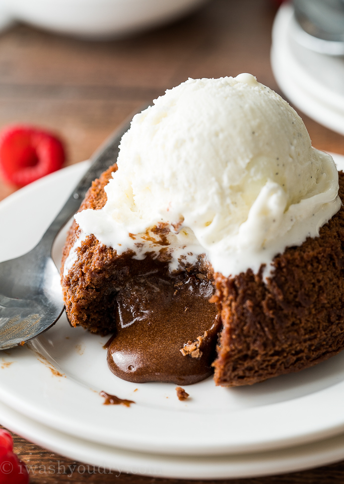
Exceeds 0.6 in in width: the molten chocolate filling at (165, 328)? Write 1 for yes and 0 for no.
1
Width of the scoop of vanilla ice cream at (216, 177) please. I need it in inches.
2 in
